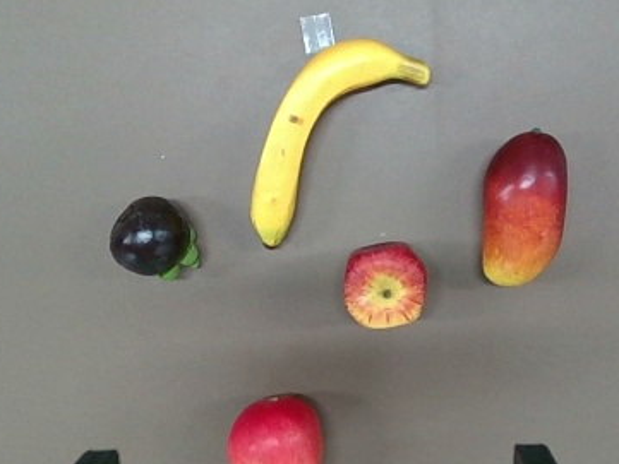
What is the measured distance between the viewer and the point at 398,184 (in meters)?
0.54

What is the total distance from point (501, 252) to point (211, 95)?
26.4 centimetres

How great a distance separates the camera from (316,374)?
1.883ft

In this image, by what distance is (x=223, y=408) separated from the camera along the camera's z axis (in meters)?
0.59

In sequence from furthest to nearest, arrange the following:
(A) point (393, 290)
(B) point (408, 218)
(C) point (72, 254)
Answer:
1. (C) point (72, 254)
2. (B) point (408, 218)
3. (A) point (393, 290)

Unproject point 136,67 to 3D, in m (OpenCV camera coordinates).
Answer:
(-0.140, -0.135, 0.551)

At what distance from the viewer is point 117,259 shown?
52.9cm

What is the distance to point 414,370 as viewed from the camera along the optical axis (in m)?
0.56

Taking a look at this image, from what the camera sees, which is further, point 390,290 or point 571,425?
point 571,425

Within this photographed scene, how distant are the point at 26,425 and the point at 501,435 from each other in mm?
417

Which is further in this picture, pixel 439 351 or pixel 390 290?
pixel 439 351

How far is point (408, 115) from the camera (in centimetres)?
53.2

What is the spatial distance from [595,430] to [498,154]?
0.26m

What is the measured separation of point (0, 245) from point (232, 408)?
24.2 centimetres

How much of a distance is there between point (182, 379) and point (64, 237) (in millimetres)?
158

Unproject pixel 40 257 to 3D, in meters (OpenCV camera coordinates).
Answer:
(-0.228, 0.021, 0.585)

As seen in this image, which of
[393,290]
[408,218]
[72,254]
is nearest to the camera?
[393,290]

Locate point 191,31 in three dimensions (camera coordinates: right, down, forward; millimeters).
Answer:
(-95, -163, 541)

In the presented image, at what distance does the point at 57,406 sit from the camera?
0.60 meters

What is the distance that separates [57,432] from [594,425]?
0.47m

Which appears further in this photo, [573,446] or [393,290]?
[573,446]

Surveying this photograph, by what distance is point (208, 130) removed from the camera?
55.3cm

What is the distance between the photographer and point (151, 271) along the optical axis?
0.53 metres
